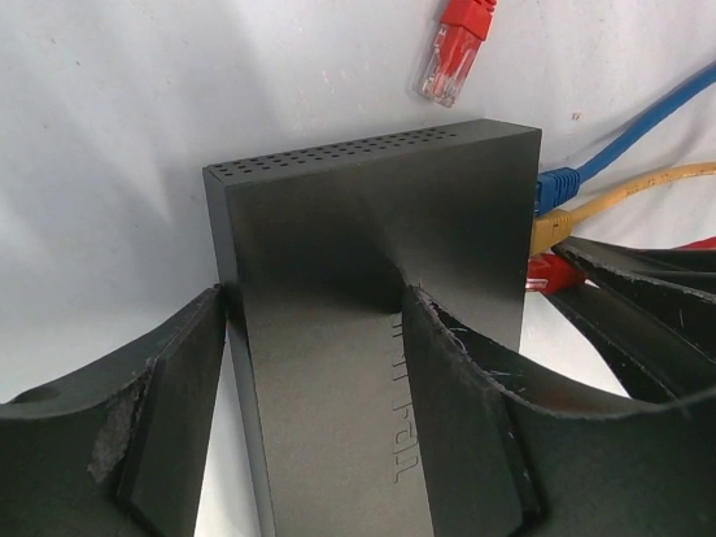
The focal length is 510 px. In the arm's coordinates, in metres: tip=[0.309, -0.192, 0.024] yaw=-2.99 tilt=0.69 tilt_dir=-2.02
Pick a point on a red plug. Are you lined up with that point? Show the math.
Red plug: pixel (466, 18)
Where the gripper would land if lowered vertically: (313, 300)
Error right in the image ≈ 0.050 m
Error up in the image ≈ 0.078 m
Image right, in the arm's axes = (cos(yaw), sin(yaw)) = (cos(-2.99), sin(-2.99)) = (-0.989, -0.151)
Image up, in the arm's axes = (-sin(yaw), cos(yaw)) = (0.151, -0.989)
Move = error right × image right + error up × image up = 0.050 × (-0.989, -0.151) + 0.078 × (0.151, -0.989) = (-0.038, -0.085) m
New position = tip + move = (0.309, -0.192) + (-0.038, -0.085) = (0.271, -0.277) m
Distance to move = √((-0.038)² + (-0.085)²) = 0.093 m
Lined up (within 0.02 m)? 0.093 ≥ 0.02, so no
